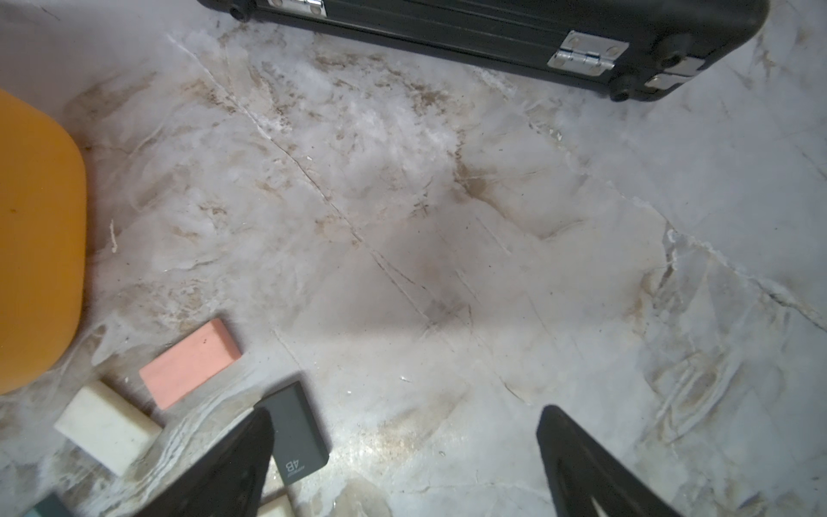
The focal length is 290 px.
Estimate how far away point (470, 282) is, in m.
0.179
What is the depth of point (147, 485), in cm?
16.1
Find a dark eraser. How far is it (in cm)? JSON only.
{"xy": [300, 449], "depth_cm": 15.7}
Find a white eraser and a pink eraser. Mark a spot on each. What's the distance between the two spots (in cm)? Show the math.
White eraser: pixel (101, 422), depth: about 15.2 cm
Pink eraser: pixel (205, 352), depth: about 15.8 cm
Offset in the image plane: about 6.0 cm
Depth offset = 15.8 - 15.2 = 0.6 cm
Distance = sqrt(offset in the image plane^2 + depth offset^2) = sqrt(6.0^2 + 0.6^2) = 6.0 cm
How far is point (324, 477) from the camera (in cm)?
16.7
